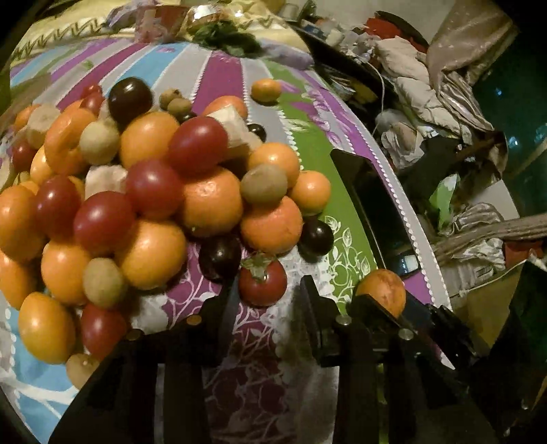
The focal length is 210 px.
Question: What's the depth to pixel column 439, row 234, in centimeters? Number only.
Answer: 85.6

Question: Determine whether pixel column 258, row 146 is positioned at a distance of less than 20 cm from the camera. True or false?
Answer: true

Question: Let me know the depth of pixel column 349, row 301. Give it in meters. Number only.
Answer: 0.140

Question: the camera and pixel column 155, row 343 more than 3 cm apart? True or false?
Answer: true

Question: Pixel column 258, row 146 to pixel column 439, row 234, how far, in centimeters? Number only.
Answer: 115.2

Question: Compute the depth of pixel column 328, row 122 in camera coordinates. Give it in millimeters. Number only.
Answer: 271

